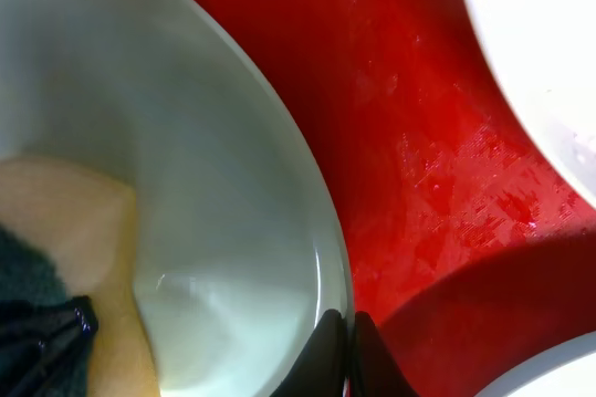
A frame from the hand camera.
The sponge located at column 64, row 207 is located 94 mm from the end effector's fingertips.
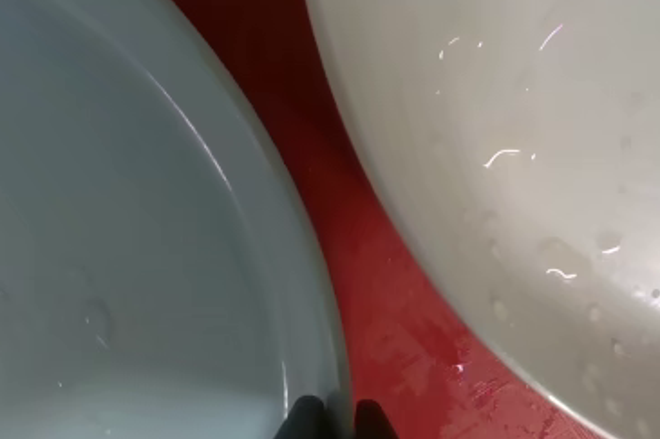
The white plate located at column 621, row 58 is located 72 mm from the end effector's fingertips.
